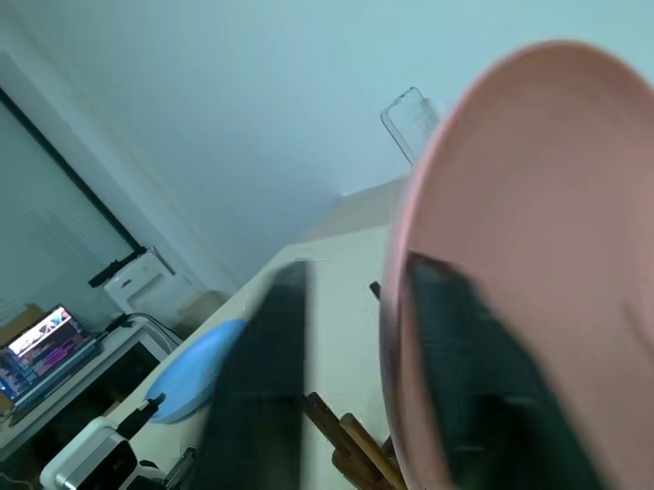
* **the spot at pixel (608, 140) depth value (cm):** 15.4
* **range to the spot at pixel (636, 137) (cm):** 15.5
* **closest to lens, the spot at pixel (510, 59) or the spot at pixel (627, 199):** spot at pixel (510, 59)
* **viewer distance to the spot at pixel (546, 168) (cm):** 14.7
